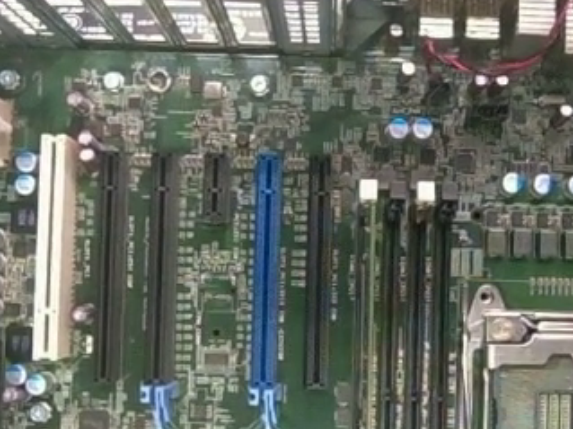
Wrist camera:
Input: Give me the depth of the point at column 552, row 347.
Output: 26.6 cm.
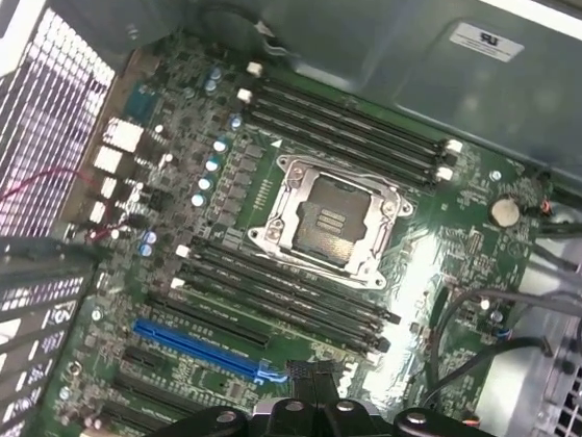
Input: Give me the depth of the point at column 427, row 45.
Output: 21.1 cm.
